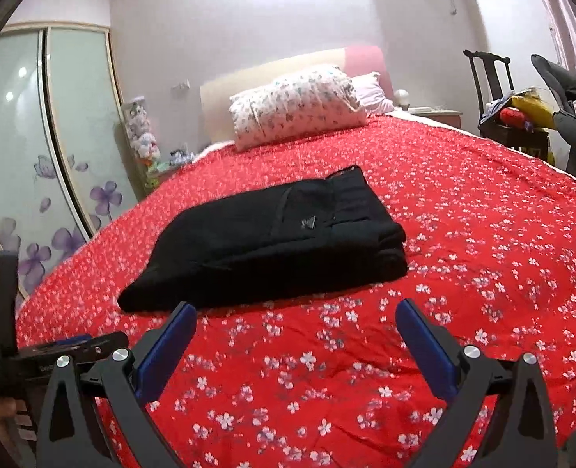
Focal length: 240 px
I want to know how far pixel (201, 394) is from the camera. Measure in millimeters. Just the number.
154

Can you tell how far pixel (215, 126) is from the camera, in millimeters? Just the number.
1796

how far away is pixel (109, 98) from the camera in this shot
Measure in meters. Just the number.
1.65

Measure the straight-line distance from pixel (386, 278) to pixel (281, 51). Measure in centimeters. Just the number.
205

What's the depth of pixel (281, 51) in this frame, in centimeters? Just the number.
157

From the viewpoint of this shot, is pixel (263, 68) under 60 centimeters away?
Nope.

